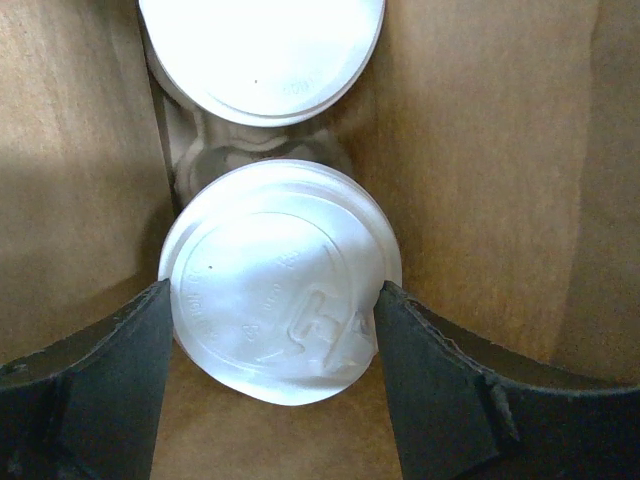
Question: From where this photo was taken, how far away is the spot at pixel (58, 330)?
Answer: about 14.2cm

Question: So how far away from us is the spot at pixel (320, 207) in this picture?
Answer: about 13.1cm

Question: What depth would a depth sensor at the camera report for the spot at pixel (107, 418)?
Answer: about 8.3cm

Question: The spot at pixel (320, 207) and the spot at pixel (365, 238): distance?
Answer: about 1.7cm

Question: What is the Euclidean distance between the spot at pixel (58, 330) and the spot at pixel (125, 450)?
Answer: about 7.0cm

